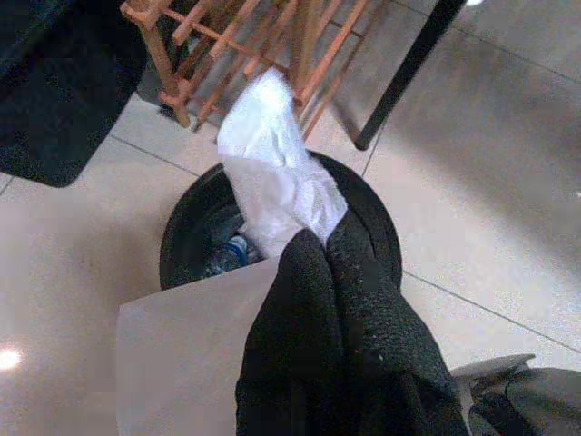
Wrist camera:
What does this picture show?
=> Dark gripper fingers are holding a crumpled white item over a round black bin on a tiled floor.
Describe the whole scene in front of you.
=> You are looking down at a pale tiled floor with a round black bin, and your dark gripper fingers are at a crumpled white item above it. A wooden slatted rack and a thin black leg stand beyond the bin, with a dark object at the upper left. A flat white sheet-like surface lies across the lower left of the bin.
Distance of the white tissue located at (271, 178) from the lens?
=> Maybe 4.6 in.
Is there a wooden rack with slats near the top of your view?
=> Yes, a slatted wooden rack is visible near the top.
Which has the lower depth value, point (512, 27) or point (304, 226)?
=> It's point (304, 226).
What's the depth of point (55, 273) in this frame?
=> Roughly 22.8 in from the viewpoint.
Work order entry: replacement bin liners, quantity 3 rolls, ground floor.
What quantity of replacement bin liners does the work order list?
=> The work order lists 3 rolls of replacement bin liners.
